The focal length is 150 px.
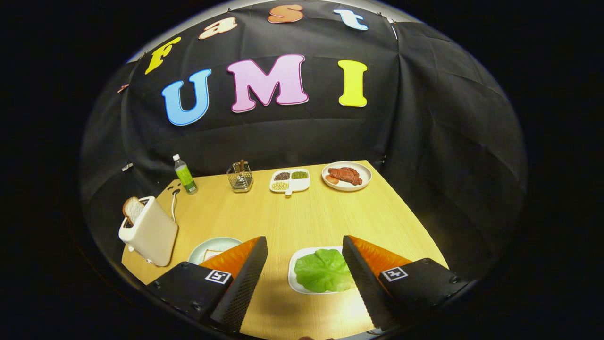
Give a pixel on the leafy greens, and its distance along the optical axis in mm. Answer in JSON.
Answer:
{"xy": [323, 270], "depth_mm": 259}

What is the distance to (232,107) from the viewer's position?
1.978ft

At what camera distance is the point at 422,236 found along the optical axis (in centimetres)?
31.2

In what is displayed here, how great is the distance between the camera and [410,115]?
68.6cm

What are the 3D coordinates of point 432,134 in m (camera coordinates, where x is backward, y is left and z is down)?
(-0.606, -0.692, -0.265)

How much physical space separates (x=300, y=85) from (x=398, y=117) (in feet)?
2.030

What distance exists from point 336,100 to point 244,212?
2.279 ft

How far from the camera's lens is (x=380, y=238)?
13.57 inches

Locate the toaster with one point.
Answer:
(148, 232)

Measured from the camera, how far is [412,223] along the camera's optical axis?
0.365m

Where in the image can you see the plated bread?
(212, 253)

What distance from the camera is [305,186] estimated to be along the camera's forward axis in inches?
22.86

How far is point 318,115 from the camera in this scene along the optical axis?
695mm

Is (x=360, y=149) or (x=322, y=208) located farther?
(x=360, y=149)

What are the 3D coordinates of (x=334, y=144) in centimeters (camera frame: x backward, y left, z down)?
(-79.1, -15.0, -19.2)

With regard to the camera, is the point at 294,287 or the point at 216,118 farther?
the point at 216,118

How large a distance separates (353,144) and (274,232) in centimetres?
65.9

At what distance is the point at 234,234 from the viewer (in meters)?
0.393

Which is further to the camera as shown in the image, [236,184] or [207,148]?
[207,148]

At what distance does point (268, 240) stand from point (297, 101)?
651 mm
